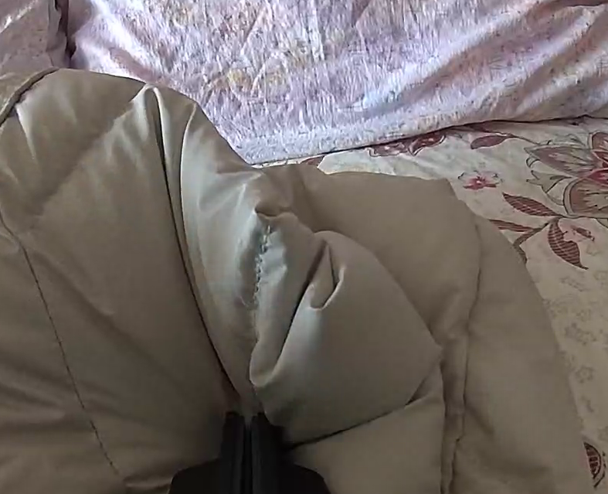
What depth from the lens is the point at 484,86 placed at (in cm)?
32.7

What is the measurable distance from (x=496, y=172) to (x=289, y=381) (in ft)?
0.84

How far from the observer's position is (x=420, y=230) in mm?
120

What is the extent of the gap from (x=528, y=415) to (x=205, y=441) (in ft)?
0.24

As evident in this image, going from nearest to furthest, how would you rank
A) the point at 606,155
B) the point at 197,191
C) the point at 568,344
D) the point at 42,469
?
the point at 42,469 < the point at 197,191 < the point at 568,344 < the point at 606,155

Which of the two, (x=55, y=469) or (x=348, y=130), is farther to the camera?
(x=348, y=130)

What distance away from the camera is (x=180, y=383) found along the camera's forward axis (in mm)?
102

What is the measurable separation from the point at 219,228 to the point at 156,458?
0.05m

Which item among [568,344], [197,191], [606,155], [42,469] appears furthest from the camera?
[606,155]

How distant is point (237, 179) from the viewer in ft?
0.35

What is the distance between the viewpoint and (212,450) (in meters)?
0.10

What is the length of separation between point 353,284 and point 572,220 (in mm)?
213

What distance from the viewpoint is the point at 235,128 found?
35.3 cm

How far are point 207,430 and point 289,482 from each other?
1.08 inches

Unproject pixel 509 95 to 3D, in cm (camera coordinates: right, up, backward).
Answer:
(15.6, 11.8, -32.6)

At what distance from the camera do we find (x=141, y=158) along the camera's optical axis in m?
0.12

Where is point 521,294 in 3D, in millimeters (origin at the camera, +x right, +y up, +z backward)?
(57, -11, -116)

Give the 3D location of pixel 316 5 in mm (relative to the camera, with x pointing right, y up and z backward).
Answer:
(13, 177, -318)

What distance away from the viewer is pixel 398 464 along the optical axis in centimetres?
8.7

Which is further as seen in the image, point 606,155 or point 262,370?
point 606,155

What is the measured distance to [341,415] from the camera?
0.308ft

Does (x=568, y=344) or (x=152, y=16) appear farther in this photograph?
(x=152, y=16)

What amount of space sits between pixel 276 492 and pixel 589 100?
39.3 cm
